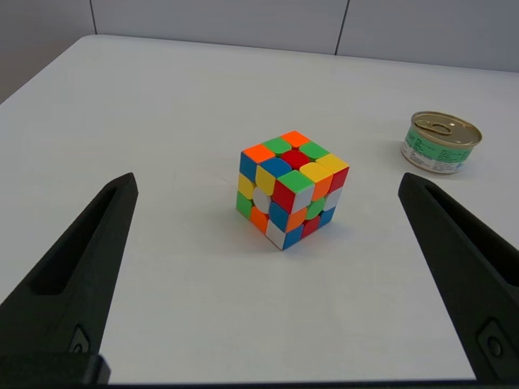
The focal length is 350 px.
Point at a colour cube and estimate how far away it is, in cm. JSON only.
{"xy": [293, 174], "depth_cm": 23.7}
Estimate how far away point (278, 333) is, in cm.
20.7
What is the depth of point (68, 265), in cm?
8.0
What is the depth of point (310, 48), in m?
0.619
